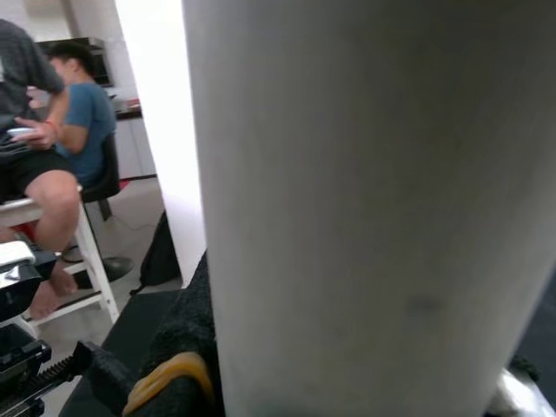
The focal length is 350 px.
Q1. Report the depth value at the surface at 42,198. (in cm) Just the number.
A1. 104.2

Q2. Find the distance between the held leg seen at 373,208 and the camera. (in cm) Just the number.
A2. 5.0

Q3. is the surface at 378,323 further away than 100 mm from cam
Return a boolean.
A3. False

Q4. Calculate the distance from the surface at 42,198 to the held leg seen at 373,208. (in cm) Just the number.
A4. 122.8

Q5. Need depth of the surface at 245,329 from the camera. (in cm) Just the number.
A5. 6.4

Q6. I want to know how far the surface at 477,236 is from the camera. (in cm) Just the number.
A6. 5.1

